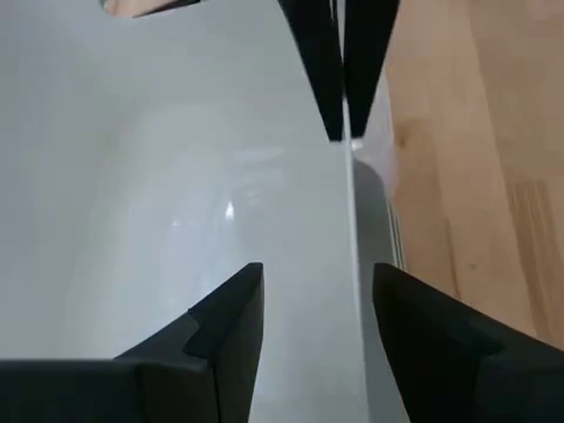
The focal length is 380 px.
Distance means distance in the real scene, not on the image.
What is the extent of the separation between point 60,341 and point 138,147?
14.0 centimetres

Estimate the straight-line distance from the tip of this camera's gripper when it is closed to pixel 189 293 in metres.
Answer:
0.17

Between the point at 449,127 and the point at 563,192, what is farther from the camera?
the point at 449,127

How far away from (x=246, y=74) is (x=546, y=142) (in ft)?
0.76

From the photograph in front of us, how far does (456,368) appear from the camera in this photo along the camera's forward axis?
0.06 metres

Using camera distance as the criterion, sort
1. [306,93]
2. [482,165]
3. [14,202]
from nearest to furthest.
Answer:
[14,202], [306,93], [482,165]

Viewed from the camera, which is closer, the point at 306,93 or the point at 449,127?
the point at 306,93

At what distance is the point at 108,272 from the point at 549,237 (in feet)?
1.01

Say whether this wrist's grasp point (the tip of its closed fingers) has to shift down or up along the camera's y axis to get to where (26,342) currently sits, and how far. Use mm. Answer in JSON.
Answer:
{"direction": "down", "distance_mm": 55}

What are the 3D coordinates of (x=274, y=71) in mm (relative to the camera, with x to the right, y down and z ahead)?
(-5, -91, 248)

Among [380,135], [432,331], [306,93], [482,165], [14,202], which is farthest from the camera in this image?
[380,135]

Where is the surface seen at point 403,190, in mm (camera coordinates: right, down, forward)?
(103, -17, 321)

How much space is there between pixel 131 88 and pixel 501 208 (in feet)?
0.93

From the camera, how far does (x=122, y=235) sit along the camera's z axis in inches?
10.58

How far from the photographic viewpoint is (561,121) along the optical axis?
288 mm

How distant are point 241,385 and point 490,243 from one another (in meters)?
0.26

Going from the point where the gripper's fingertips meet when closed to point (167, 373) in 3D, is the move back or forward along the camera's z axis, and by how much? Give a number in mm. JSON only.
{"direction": "back", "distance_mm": 68}

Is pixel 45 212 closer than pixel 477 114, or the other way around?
pixel 45 212

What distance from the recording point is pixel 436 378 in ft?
0.23

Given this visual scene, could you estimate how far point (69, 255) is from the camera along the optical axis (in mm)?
248

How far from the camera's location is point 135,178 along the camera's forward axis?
280 millimetres

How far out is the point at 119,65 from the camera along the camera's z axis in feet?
0.82

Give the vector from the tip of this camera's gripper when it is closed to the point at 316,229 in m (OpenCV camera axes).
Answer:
(0.012, -0.008, 0.142)

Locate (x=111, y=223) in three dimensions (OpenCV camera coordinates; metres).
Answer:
(-0.121, 0.009, 0.270)

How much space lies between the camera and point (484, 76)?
0.33m

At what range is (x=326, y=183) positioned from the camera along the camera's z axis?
0.848 ft

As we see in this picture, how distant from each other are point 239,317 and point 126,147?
0.24 metres
